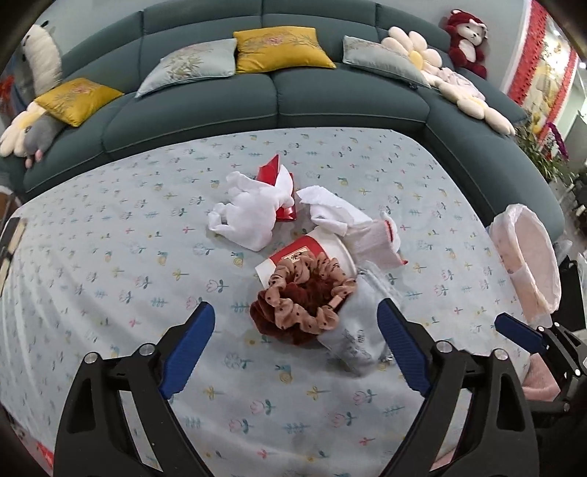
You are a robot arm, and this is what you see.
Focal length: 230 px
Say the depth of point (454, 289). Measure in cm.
24.0cm.
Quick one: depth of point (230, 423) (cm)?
15.1cm.
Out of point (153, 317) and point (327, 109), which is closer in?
Point (153, 317).
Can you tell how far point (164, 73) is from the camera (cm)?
60.8cm.
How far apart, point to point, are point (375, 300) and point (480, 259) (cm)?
23.0cm.
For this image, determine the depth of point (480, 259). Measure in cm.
26.7cm.
